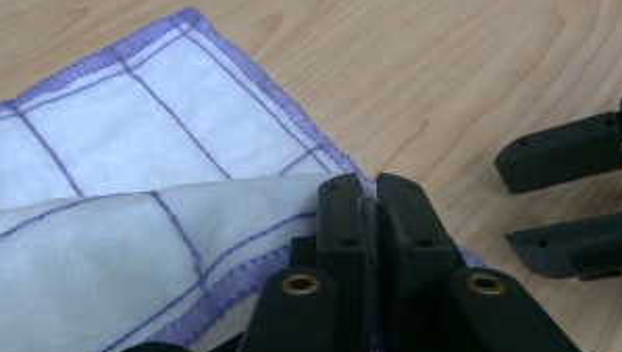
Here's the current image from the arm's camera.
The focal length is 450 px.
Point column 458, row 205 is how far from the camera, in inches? 7
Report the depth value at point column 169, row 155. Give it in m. 0.17
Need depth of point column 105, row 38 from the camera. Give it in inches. 8
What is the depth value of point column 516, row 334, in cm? 6
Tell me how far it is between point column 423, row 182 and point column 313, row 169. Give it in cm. 5
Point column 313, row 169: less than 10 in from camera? yes
